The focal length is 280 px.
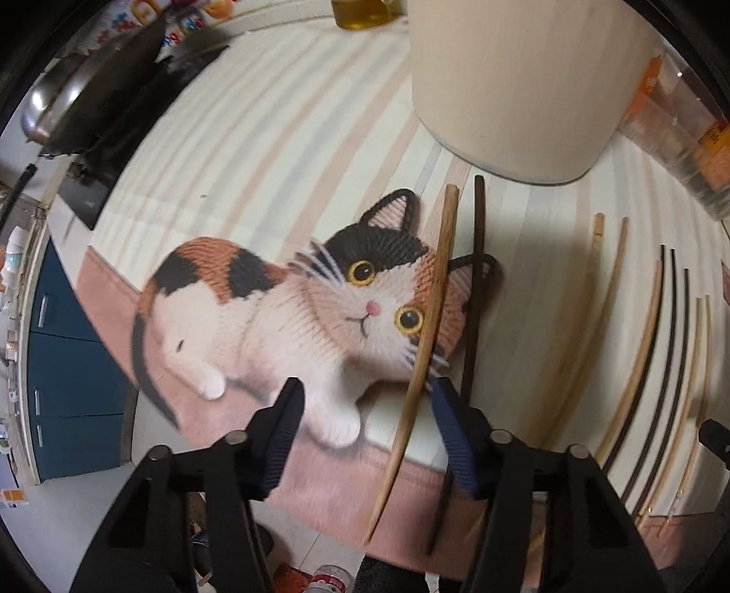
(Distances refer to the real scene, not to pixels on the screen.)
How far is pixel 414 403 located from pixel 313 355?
0.064 meters

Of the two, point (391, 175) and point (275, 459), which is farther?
point (391, 175)

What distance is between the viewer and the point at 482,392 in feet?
0.461

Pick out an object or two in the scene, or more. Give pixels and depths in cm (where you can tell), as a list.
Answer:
- dark chopstick (477, 292): 15.1 cm
- striped mat (274, 151): 19.7 cm
- dark pan (91, 91)
- beige utensil holder (516, 82)

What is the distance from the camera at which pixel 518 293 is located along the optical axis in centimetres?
14.6

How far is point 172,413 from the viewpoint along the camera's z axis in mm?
172

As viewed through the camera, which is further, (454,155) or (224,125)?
(224,125)

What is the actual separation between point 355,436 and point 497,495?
109 mm

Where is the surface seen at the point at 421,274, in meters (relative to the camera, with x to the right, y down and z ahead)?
(0.032, -0.020, 0.158)

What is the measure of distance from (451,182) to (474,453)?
0.526ft

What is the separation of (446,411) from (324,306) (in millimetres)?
98

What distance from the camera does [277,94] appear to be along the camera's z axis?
0.709ft

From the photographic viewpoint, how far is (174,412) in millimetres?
172

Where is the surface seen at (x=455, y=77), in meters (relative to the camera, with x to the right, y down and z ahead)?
(0.048, -0.124, 0.105)

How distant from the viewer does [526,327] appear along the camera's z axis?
142 mm

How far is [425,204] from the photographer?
165mm

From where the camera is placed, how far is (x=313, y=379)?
158 mm

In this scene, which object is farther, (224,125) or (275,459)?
(224,125)
